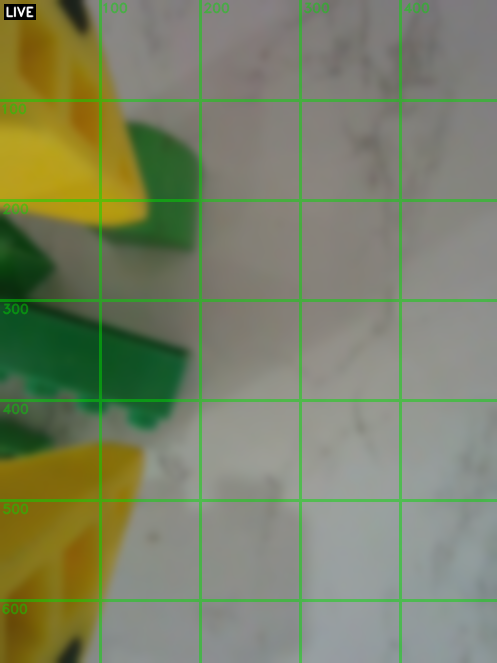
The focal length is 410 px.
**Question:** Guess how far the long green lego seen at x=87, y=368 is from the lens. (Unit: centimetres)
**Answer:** 11.6

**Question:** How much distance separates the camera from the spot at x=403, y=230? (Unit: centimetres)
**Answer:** 15.3

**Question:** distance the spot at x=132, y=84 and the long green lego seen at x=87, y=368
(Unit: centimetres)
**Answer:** 10.5

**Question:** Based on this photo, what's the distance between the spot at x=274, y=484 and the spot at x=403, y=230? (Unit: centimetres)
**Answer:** 10.7

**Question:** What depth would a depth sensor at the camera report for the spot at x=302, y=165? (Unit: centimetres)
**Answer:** 15.1

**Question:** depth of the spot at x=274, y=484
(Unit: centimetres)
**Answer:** 15.1

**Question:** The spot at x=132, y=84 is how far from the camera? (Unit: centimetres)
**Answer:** 14.6

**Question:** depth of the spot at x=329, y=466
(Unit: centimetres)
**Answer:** 15.2

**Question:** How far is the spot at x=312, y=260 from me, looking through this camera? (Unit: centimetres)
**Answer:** 15.1

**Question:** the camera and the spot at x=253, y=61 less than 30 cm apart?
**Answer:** yep

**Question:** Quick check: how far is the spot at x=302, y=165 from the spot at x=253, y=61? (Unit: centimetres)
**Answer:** 4.3

